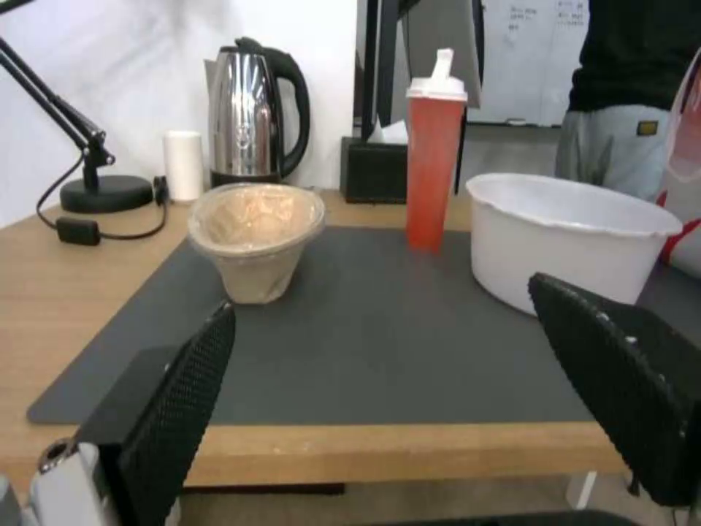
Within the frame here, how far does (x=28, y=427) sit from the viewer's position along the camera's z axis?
9.38 inches

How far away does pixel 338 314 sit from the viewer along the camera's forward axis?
1.248ft

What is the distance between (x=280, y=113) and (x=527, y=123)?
2.473m

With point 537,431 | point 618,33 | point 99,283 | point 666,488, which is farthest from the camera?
point 618,33

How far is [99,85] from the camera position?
2.592 feet

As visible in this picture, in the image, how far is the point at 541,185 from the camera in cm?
53.9

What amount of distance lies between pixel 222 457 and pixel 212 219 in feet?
0.813

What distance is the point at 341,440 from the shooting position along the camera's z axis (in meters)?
0.241

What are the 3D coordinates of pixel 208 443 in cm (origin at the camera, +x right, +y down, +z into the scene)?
(-9.3, 8.7, 23.3)

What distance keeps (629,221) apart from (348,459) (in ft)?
1.488

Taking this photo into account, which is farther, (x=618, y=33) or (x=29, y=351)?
(x=618, y=33)

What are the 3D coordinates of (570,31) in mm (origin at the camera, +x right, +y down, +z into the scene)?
(1545, -1242, 2458)

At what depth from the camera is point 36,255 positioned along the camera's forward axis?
46.4 centimetres

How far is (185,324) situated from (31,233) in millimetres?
369

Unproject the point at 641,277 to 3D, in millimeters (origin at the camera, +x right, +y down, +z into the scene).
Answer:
(299, 8, 361)

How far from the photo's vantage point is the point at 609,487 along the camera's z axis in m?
1.212

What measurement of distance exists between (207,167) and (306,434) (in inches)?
27.06

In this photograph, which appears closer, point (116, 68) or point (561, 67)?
point (116, 68)

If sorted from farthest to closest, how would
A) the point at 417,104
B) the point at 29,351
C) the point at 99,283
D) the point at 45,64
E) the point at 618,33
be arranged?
the point at 618,33
the point at 45,64
the point at 417,104
the point at 99,283
the point at 29,351

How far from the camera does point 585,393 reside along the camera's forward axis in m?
0.095

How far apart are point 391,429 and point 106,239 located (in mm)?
488

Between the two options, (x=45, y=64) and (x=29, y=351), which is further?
(x=45, y=64)

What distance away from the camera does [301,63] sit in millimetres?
800
